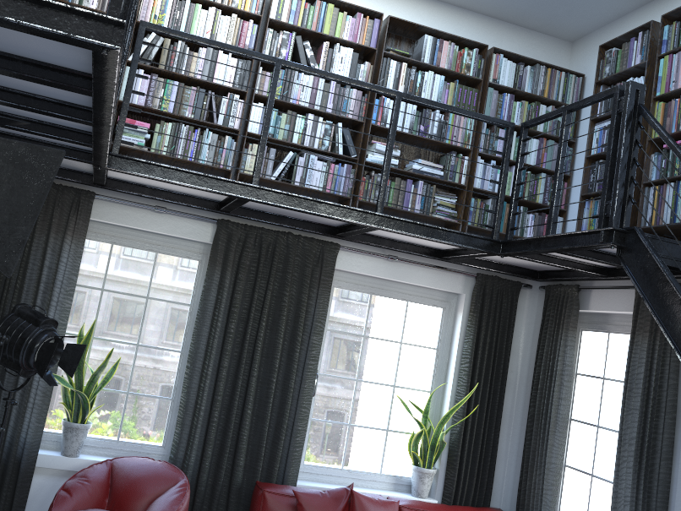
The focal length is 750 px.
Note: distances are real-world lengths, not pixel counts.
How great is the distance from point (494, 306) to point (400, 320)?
75 centimetres

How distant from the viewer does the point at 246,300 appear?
539 centimetres

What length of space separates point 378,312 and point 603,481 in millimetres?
1994

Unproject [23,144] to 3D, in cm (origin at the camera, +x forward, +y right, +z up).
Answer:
(109, -47, 16)

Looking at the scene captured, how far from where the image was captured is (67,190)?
5013 mm

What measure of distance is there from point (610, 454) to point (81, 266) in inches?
155

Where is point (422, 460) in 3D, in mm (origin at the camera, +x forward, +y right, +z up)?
(5837, 630, -1573)

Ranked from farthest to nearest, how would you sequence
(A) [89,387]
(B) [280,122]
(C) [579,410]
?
1. (C) [579,410]
2. (B) [280,122]
3. (A) [89,387]

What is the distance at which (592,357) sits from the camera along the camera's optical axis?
18.6 ft

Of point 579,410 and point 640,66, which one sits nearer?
point 640,66

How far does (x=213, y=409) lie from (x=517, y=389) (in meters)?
2.49

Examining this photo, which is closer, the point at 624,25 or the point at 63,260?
the point at 63,260

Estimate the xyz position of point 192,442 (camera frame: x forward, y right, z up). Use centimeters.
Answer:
(518, -102, -128)

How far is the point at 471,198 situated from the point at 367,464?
2.20 metres

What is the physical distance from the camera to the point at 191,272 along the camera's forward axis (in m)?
5.50

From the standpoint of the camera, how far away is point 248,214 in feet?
17.9

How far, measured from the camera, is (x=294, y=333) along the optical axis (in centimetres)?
545

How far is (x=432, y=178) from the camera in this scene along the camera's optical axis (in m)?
5.69

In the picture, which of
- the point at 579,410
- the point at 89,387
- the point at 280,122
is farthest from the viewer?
the point at 579,410

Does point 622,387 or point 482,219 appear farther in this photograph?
point 482,219

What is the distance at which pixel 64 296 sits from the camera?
16.3 ft

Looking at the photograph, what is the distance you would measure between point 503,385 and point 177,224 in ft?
9.25

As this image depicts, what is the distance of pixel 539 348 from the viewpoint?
19.4 ft
